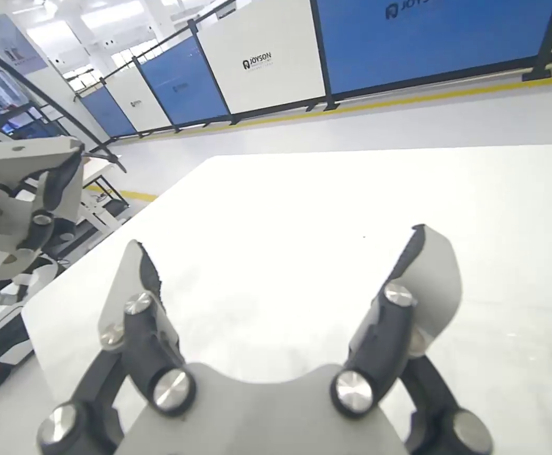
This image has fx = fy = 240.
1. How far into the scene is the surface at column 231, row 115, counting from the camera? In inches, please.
I'd estimate 109.0 in.
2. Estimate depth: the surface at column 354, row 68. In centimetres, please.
180.6 cm, roughly.
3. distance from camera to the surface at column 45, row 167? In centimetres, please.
14.9 cm, roughly.
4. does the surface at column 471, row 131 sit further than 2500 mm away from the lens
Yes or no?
No.
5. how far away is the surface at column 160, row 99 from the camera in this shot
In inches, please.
123.8 in.
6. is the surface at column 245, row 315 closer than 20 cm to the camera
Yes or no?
No.
